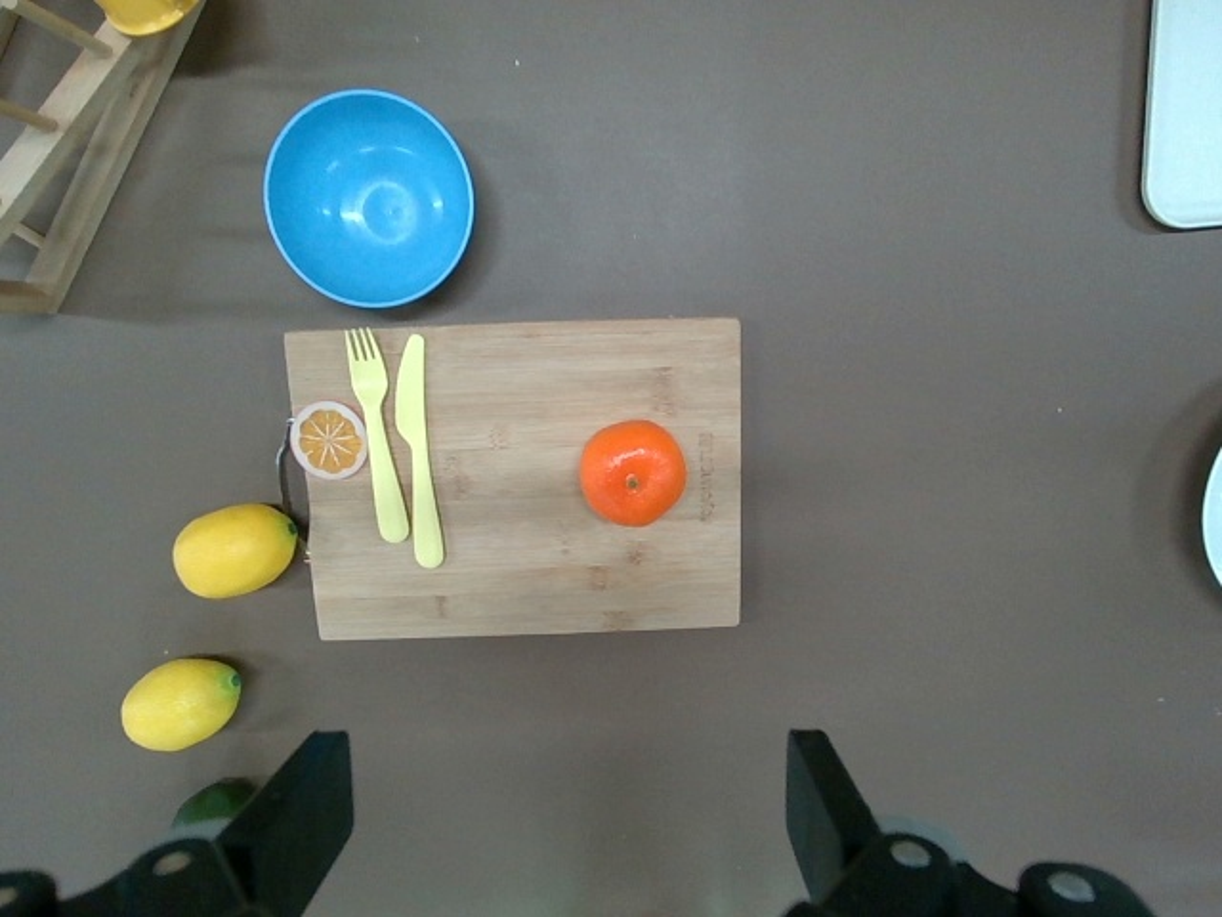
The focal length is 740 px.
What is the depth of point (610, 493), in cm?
49.8
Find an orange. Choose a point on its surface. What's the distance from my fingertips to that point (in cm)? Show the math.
Where the fingertips would meet: at (570, 746), depth ~ 16.4 cm
Orange: at (634, 469), depth ~ 49.6 cm
Forward = object depth - fingertip depth = 49.6 - 16.4 = 33.2 cm
Right of the fingertips ~ 2.2 cm
Down from the fingertips ~ -6.1 cm
Total distance = sqrt(forward**2 + right**2 + down**2) = sqrt(33.2**2 + 2.2**2 + (-6.1)**2) = 33.8 cm
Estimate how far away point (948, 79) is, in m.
0.522
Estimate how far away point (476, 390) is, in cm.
53.9
